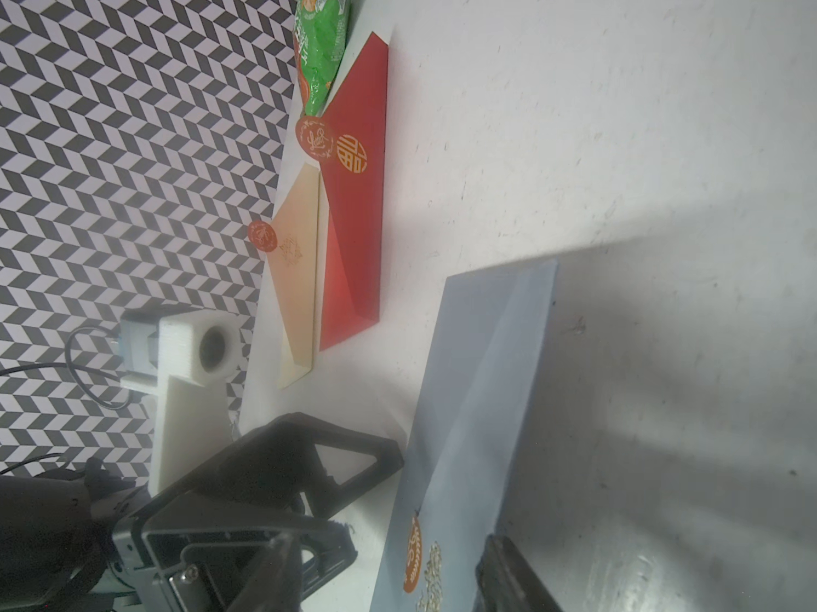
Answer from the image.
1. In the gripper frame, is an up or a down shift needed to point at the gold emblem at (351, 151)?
up
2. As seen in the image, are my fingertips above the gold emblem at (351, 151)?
no
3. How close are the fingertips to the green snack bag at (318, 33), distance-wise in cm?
44.2 cm
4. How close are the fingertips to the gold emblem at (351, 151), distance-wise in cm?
22.6 cm
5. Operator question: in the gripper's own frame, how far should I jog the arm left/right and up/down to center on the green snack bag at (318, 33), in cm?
left by 5.8 cm, up by 18.5 cm
